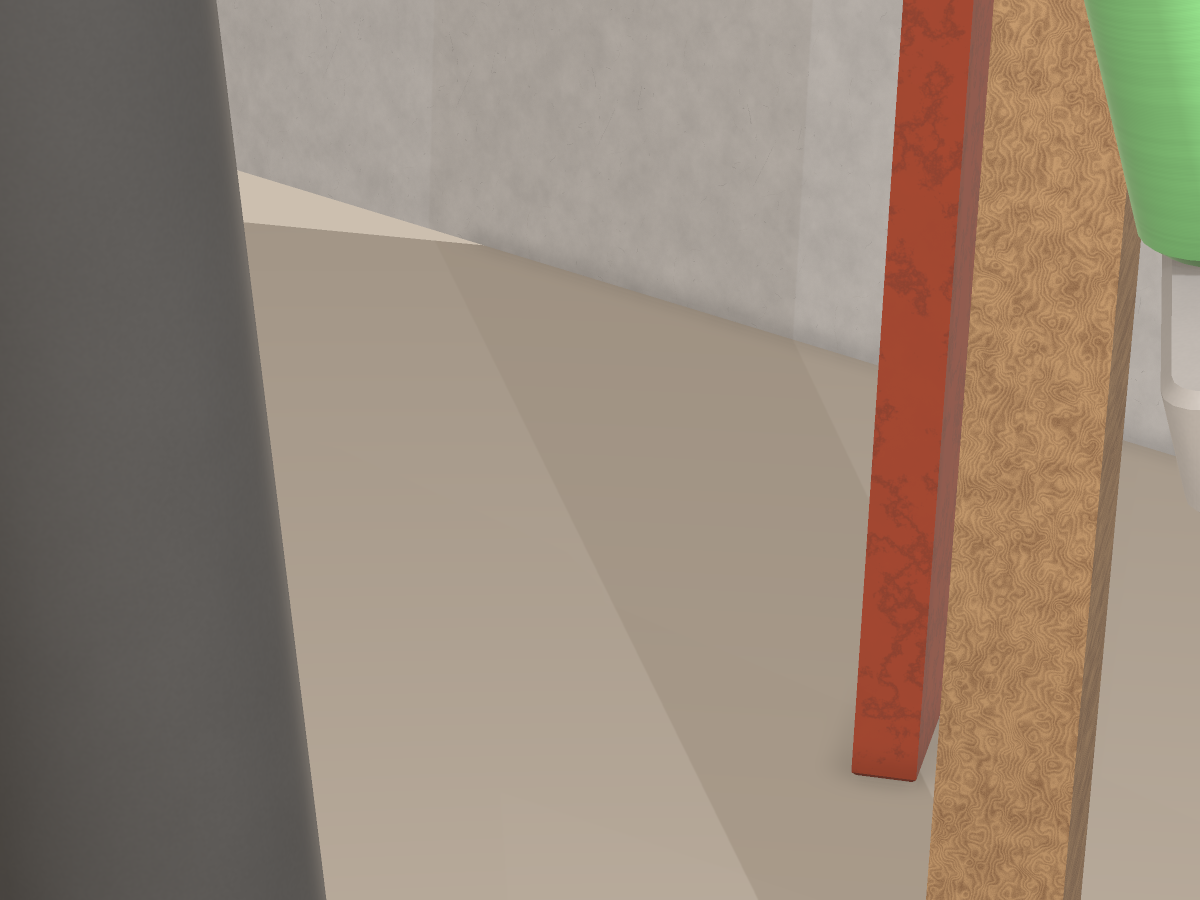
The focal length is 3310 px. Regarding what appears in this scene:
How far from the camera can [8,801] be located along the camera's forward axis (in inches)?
18.26

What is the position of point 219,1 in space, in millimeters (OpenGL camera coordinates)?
(-637, 751, -5543)

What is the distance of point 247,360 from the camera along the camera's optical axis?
45.9cm

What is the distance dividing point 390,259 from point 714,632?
1613 millimetres

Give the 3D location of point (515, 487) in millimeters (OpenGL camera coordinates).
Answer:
(-103, -46, -4040)

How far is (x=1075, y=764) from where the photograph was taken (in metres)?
2.353

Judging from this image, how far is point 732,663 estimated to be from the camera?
350.7 cm

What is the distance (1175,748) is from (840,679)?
0.362m

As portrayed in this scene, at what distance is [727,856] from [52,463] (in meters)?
2.636

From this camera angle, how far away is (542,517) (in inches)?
154.98

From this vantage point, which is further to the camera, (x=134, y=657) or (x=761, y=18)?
(x=761, y=18)

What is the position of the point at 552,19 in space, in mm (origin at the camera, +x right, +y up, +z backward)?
(-71, 645, -4962)

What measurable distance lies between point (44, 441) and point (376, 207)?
4929 millimetres

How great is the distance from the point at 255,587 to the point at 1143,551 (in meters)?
3.508

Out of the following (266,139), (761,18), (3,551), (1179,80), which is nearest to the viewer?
(3,551)

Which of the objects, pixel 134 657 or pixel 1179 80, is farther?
pixel 1179 80

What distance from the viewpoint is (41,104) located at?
1.386ft

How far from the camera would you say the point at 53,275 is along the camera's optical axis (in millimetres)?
431

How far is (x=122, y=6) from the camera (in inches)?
16.68

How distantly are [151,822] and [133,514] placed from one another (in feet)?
0.153

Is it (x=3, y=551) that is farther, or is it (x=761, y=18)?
(x=761, y=18)

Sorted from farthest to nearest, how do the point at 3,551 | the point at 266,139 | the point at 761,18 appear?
1. the point at 266,139
2. the point at 761,18
3. the point at 3,551

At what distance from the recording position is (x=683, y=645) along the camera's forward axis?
3.552 metres
